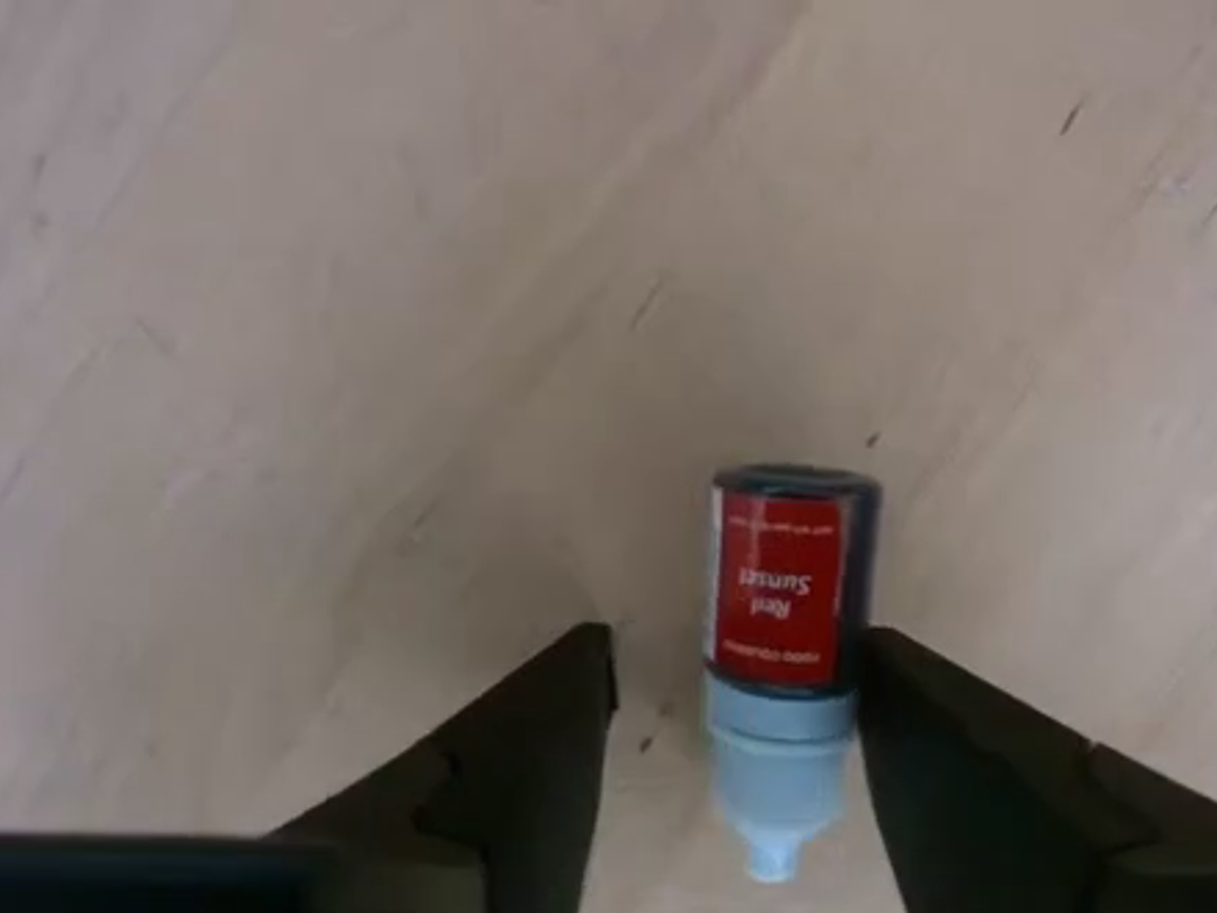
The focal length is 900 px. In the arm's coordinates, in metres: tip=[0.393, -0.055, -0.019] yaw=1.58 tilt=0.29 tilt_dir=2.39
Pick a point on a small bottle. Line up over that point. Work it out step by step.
Small bottle: pixel (795, 593)
Where the gripper would land: (727, 664)
Offset right in the image ≈ -0.001 m
Offset up in the image ≈ 0.014 m
Image right, in the arm's axes = (cos(yaw), sin(yaw)) = (cos(1.58), sin(1.58)) = (-0.009, 1.000)
Image up, in the arm's axes = (-sin(yaw), cos(yaw)) = (-1.000, -0.009)
Move = offset right × image right + offset up × image up = -0.001 × (-0.009, 1.000) + 0.014 × (-1.000, -0.009) = (-0.014, -0.001) m
New position = tip + move = (0.393, -0.055) + (-0.014, -0.001) = (0.379, -0.056) m
Length of the move = √((-0.014)² + (-0.001)²) = 0.014 m
Lined up to begin with (within 0.02 m)? 0.014 < 0.02, so yes
